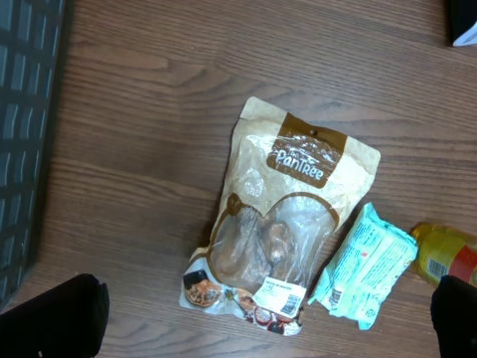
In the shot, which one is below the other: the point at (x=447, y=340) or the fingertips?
the point at (x=447, y=340)
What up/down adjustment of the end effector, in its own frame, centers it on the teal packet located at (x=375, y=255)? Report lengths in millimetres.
146 mm down
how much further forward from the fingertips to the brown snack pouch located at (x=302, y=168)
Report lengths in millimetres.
232 mm
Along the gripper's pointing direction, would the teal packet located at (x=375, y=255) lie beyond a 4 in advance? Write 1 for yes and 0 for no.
1
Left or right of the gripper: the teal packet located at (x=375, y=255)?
right
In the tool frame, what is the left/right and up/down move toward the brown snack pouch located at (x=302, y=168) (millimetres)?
44 mm to the right and 63 mm down
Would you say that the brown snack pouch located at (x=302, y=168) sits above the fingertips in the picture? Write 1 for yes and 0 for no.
1
